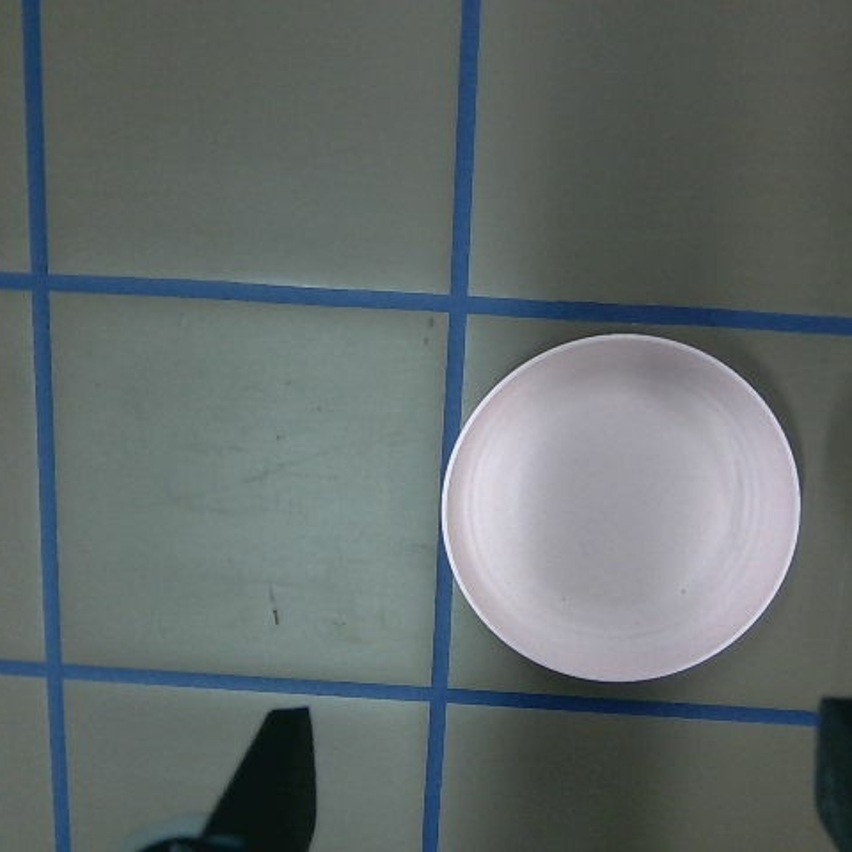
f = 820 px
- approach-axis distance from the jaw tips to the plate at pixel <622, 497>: 319 millimeters
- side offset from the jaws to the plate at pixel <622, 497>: 62 millimeters right
